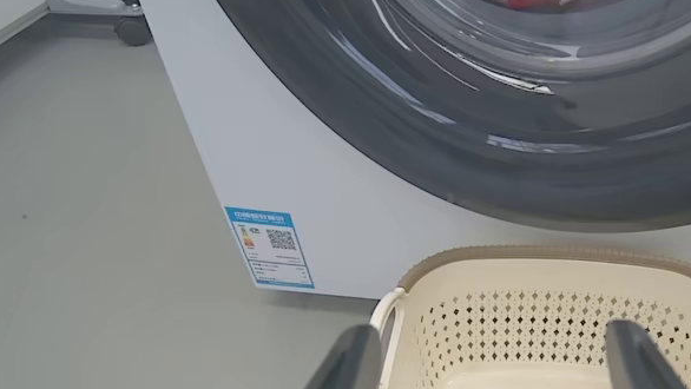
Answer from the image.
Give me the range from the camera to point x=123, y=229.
782 mm
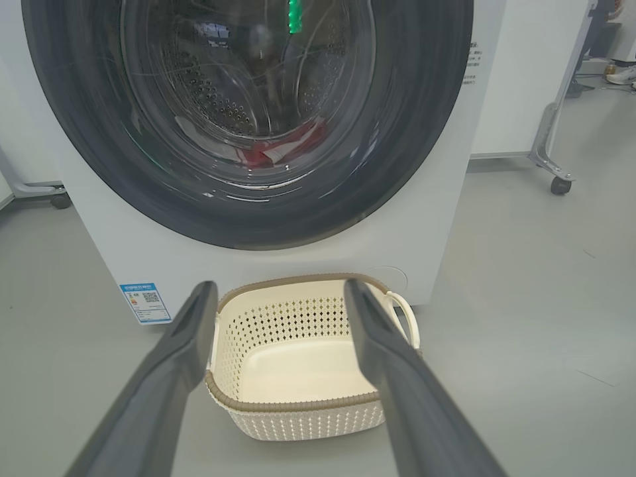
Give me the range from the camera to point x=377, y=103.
391 mm
